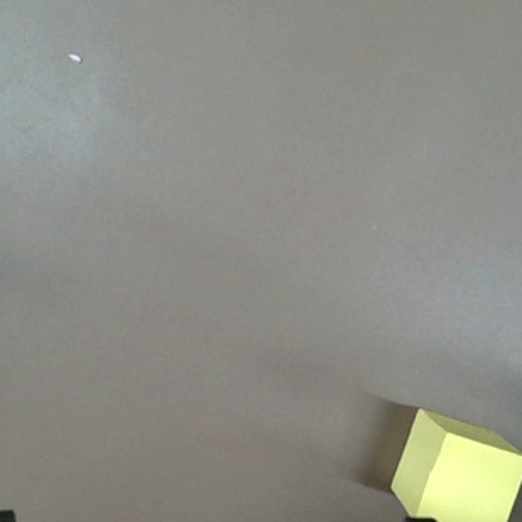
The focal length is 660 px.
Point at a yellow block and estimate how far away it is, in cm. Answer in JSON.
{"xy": [458, 477], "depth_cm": 42.1}
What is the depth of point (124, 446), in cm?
46.9
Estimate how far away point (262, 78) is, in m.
0.45
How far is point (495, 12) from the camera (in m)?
0.45
